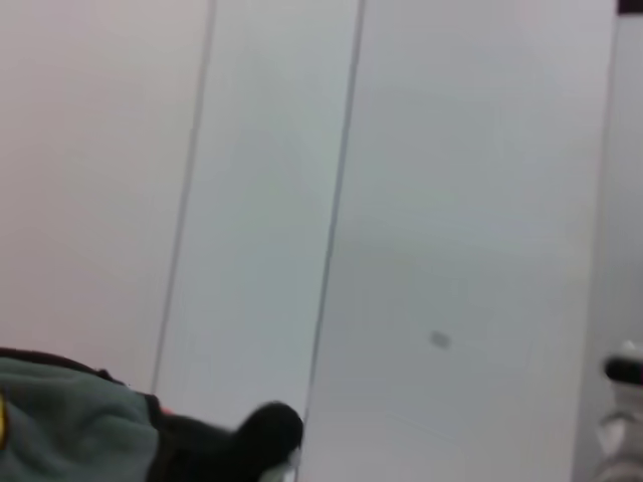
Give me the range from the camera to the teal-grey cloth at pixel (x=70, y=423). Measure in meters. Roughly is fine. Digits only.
0.36
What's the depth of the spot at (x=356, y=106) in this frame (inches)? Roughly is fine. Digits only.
40
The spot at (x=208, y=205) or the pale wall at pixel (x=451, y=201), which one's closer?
spot at (x=208, y=205)
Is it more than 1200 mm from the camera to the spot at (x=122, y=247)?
Nope
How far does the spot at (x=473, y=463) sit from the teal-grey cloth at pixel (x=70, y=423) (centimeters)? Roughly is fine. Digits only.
69
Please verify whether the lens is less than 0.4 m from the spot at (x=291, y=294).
Nope
